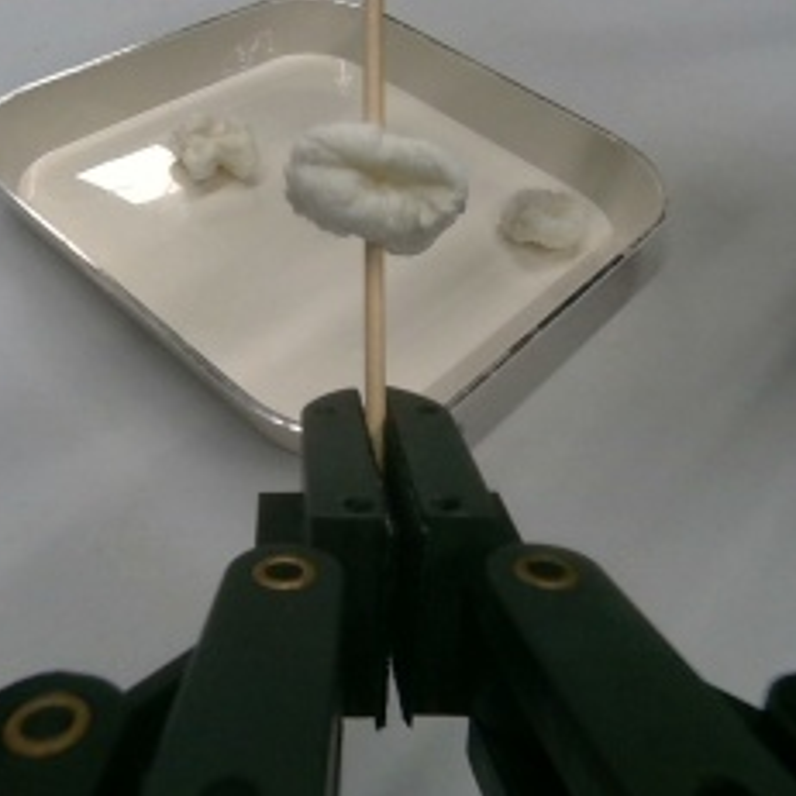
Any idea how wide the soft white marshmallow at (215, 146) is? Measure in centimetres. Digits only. 1.6
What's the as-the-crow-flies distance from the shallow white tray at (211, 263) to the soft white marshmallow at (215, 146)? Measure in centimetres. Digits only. 3.7
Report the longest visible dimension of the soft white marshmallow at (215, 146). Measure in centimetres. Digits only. 2.3
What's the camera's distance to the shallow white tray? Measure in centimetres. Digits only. 19.5
